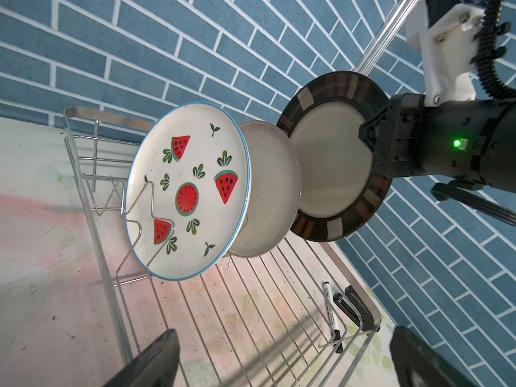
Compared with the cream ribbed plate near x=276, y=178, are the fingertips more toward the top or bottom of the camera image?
bottom
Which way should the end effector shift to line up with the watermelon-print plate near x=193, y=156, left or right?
left
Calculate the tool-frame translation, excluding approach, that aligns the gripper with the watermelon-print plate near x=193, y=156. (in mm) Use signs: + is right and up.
[-116, 21]
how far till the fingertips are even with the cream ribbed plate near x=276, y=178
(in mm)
251
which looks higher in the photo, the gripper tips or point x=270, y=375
the gripper tips
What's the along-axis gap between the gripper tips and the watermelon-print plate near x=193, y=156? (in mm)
223
